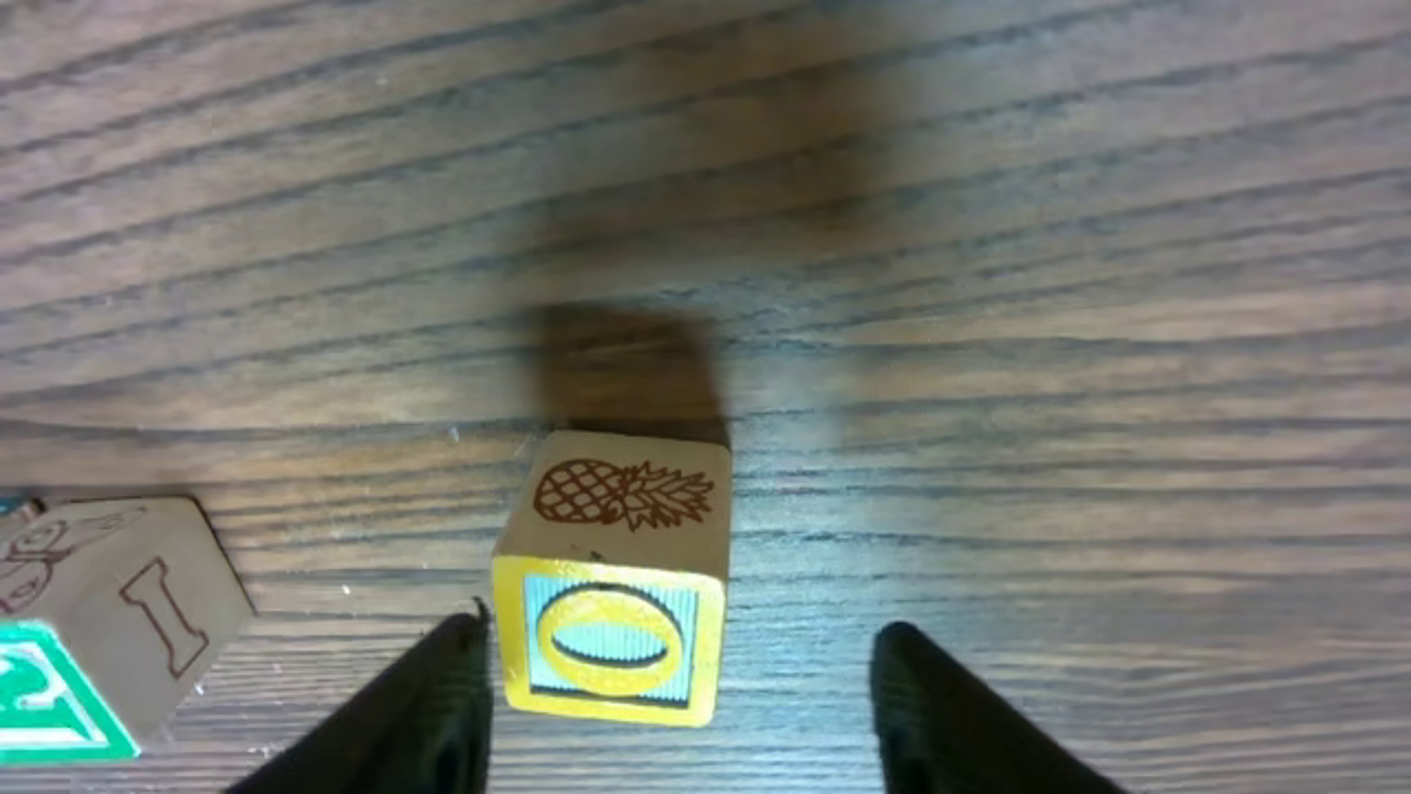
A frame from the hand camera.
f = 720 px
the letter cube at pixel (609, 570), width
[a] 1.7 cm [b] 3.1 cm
b
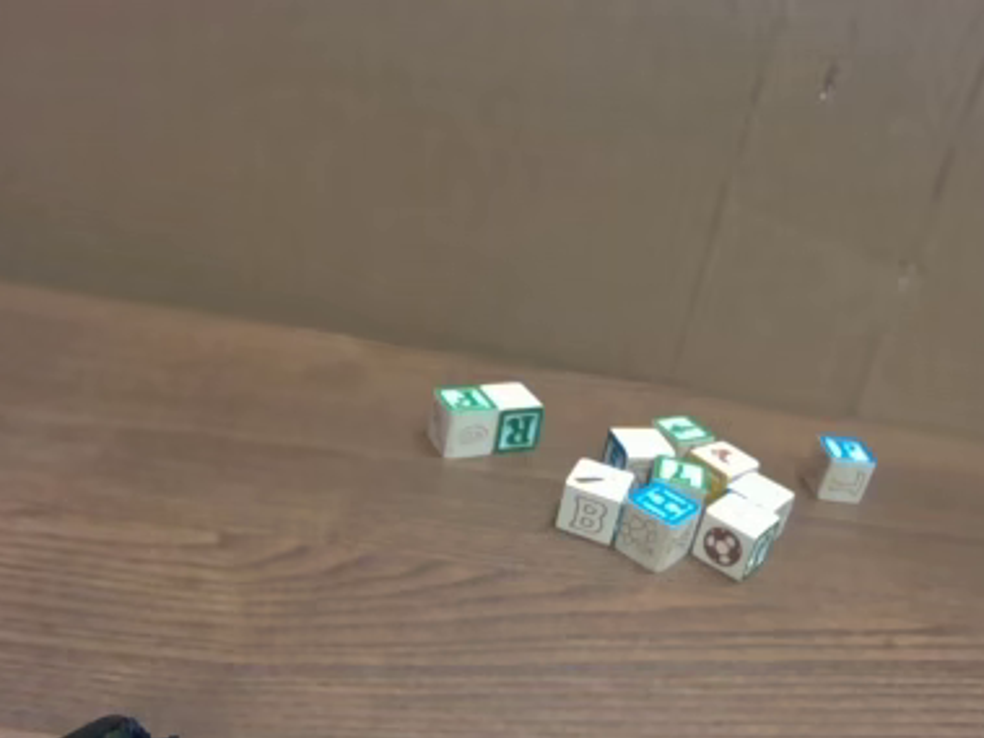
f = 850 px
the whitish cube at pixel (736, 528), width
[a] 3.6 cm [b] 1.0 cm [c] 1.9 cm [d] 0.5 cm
a
